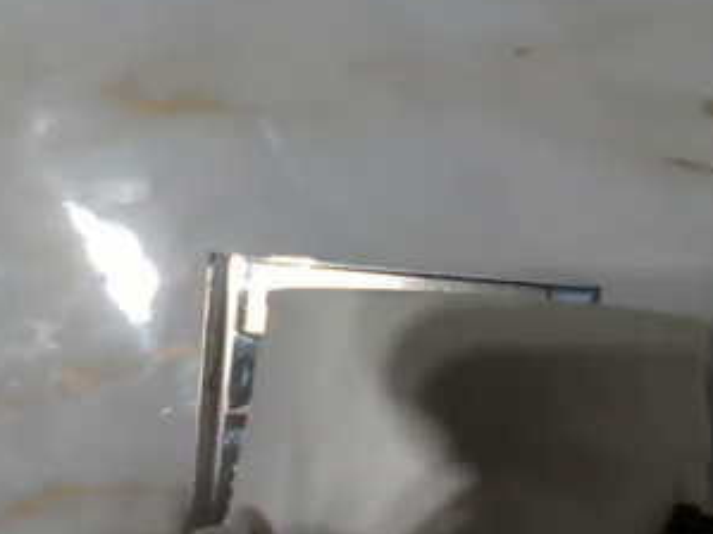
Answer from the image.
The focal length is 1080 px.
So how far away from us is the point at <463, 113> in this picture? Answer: 291 mm.
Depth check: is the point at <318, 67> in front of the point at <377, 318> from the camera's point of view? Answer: No
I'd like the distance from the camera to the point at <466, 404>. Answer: It's roughly 188 mm from the lens.
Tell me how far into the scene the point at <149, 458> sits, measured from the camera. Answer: About 280 mm from the camera.
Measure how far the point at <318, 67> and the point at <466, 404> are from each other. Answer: roughly 129 mm
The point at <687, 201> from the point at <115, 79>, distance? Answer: 155 mm
